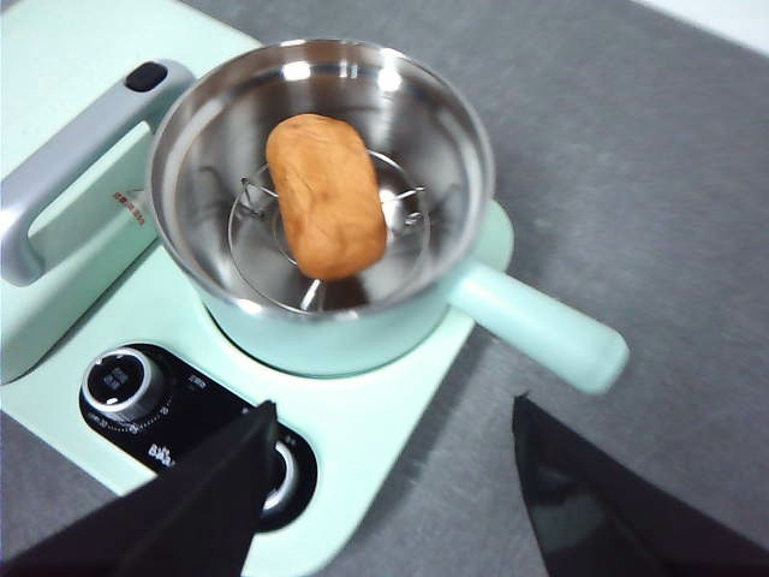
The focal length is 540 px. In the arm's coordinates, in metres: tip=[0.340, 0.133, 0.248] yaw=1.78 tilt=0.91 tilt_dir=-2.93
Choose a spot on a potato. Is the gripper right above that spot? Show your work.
Potato: pixel (325, 196)
Going straight down, the gripper lands at: (390, 534)
Gap right in the picture: about -0.032 m
Gap up in the picture: about 0.122 m
Picture right, in the arm's axes = (cos(yaw), sin(yaw)) = (cos(1.78), sin(1.78)) = (-0.208, 0.978)
Picture up, in the arm's axes = (-sin(yaw), cos(yaw)) = (-0.978, -0.208)
Move = gap right * picture right + gap up * picture up = -0.032 * (-0.208, 0.978) + 0.122 * (-0.978, -0.208) = (-0.113, -0.057) m
Target = tip + move = (0.340, 0.133) + (-0.113, -0.057) = (0.227, 0.076) m
Length of the move = sqrt((-0.113)^2 + (-0.057)^2) = 0.127 m
Lined up (within 0.02 m)? 0.127 >= 0.02, so no
